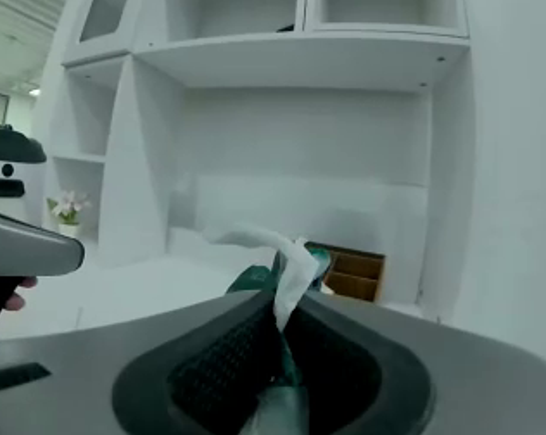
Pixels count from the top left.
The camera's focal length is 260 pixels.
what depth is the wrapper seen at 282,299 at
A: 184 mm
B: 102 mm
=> B
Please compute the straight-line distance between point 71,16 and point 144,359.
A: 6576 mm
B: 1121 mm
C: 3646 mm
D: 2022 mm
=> D
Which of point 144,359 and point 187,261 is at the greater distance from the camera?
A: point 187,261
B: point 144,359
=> A
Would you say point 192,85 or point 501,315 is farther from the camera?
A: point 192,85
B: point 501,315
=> A
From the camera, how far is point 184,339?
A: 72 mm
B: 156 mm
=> A
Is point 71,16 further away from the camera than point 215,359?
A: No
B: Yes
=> B
